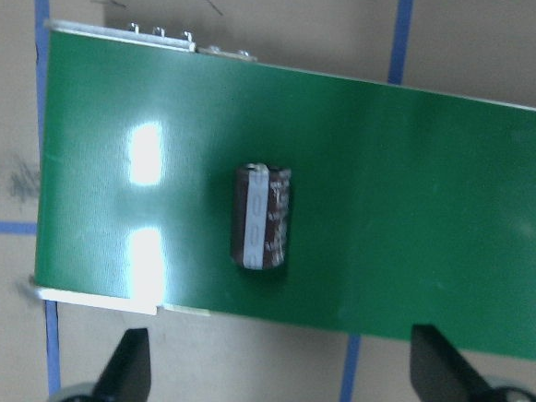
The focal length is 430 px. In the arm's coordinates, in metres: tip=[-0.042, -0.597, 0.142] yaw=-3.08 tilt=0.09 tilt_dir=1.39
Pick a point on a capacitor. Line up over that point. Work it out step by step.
Capacitor: pixel (262, 185)
Where the gripper would land: (268, 258)
Error right in the image: about -0.003 m
Error up in the image: about 0.041 m
Image right, in the arm's axes = (cos(yaw), sin(yaw)) = (cos(-3.08), sin(-3.08)) = (-0.998, -0.062)
Image up, in the arm's axes = (-sin(yaw), cos(yaw)) = (0.062, -0.998)
Move = error right * image right + error up * image up = -0.003 * (-0.998, -0.062) + 0.041 * (0.062, -0.998) = (0.006, -0.041) m
New position = tip + move = (-0.042, -0.597) + (0.006, -0.041) = (-0.036, -0.638) m
Length of the move = sqrt(0.006^2 + (-0.041)^2) = 0.041 m
Lined up to begin with (within 0.02 m)? 0.041 >= 0.02, so no
